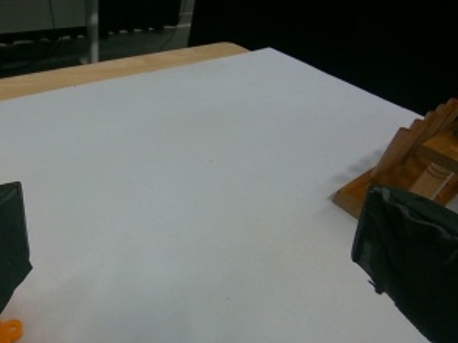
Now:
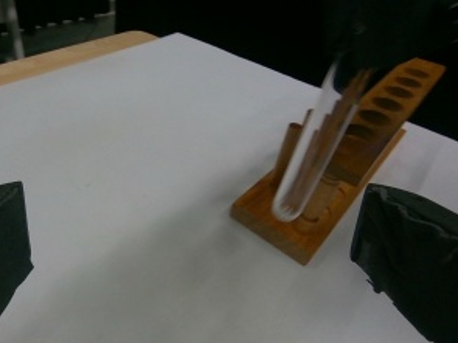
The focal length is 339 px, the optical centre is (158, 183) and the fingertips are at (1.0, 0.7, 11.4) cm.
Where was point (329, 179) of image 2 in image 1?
[439, 173]
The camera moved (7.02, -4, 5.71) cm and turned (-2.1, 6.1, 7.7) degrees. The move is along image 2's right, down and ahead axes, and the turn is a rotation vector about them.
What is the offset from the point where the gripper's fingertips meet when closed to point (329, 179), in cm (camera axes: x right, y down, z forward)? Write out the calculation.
In image 1: (439, 173)
Lens distortion: small
Corrected for the turn = (439, 173) rotated by (2.1, -6.1, -7.7) degrees = (380, 129)
Parallax in x = 380 - 329 = 51 px
Pixels from centre = 380 - 158 = 222 px
Depth = (focal length * move right - pixels from centre * move ahead) / parallax = (339 * 7.02 - 222 * 5.71) / 51 = (2379.78 - 1267.62) / 51 = 1112.16 / 51 = 21.8 cm
Right of the camera = (x - centre x) * depth / focal length = (329 - 158) * 21.8 / 339 = 11.0 cm
Down from the camera = (y - centre y) * depth / focal length = (179 - 183) * 21.8 / 339 = -0.3 cm
From the fingertips = (right, down, depth) - fingertips = (11.0, -0.3, 21.8) - (1.0, 0.7, 11.4) = (10.0, -1.0, 10.4) cm
If I closed now, would that point be between the fingertips? no
